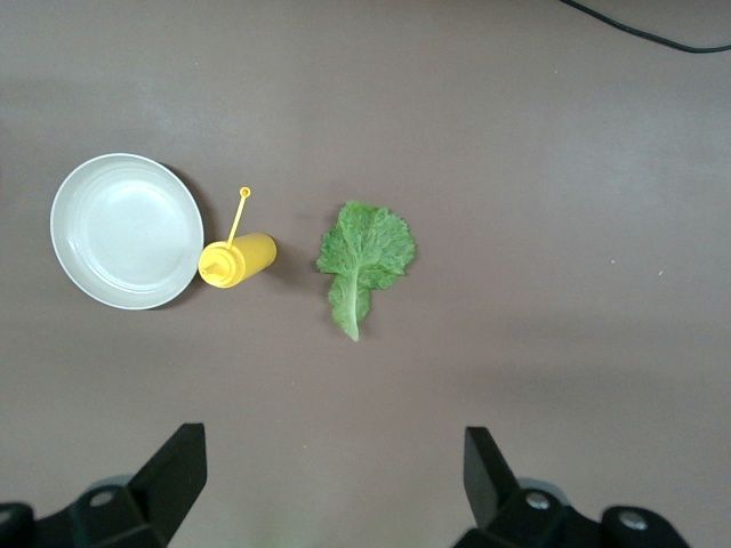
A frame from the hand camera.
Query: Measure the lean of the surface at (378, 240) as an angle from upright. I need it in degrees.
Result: 76
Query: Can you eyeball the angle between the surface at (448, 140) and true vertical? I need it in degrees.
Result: 90
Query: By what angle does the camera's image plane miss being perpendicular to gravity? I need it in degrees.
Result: 10
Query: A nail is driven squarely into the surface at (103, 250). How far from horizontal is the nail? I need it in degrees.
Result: 88
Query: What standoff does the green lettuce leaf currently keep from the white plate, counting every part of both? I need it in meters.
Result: 0.150
